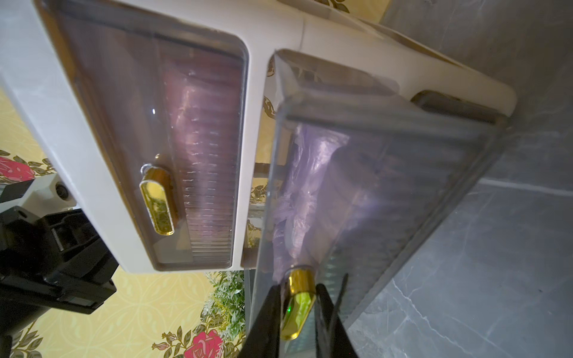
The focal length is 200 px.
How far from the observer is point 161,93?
0.090 metres

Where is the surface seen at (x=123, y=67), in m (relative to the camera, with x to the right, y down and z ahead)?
(-0.069, -0.043, 0.082)

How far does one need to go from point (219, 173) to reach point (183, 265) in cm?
10.7

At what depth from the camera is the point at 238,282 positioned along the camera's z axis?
0.298 meters

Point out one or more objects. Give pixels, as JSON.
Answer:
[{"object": "drawer", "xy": [387, 186]}]

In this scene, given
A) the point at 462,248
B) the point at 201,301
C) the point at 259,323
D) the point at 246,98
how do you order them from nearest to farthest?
the point at 259,323 → the point at 246,98 → the point at 462,248 → the point at 201,301

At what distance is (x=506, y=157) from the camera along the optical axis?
0.128 metres

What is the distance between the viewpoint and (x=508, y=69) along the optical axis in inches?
5.19

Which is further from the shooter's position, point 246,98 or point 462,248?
point 462,248

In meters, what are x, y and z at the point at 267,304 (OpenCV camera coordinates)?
(-0.010, 0.046, 0.079)

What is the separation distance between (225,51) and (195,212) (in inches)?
3.84

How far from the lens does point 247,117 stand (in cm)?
9.7

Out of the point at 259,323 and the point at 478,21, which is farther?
the point at 478,21

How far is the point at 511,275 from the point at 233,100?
0.183m

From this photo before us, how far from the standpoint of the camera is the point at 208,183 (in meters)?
0.124

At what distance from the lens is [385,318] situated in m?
0.213

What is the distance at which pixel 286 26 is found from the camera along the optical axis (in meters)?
0.080

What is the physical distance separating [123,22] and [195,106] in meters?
0.034
